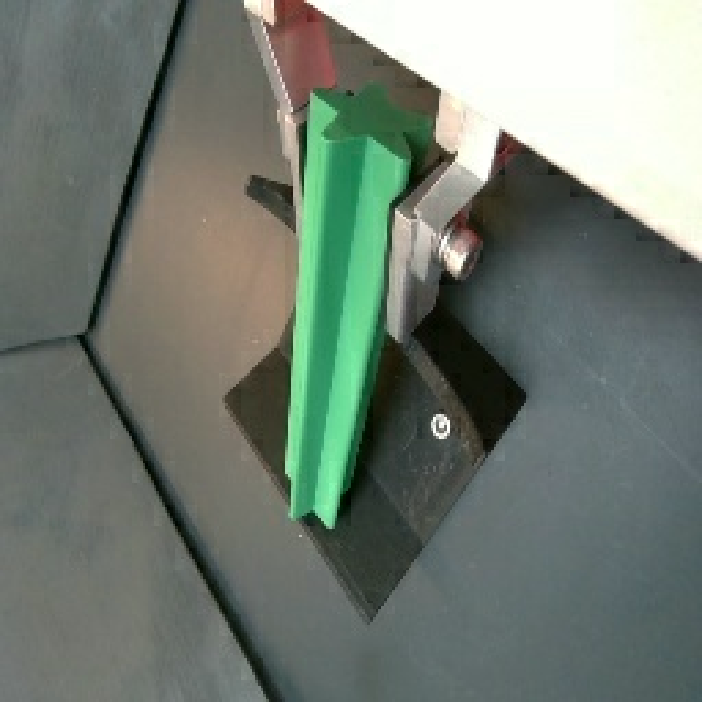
### The spot at pixel (522,464) or the spot at pixel (640,404), farther from camera?
(A) the spot at pixel (640,404)
(B) the spot at pixel (522,464)
B

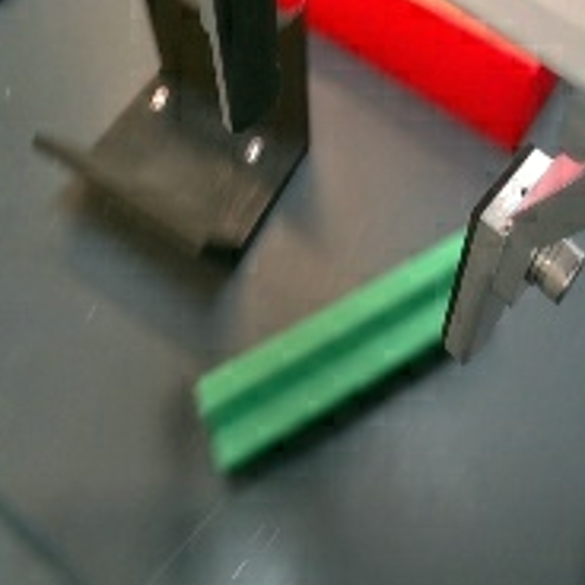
### The spot at pixel (220,437) or the spot at pixel (472,205), farther from camera?
(A) the spot at pixel (220,437)
(B) the spot at pixel (472,205)
B

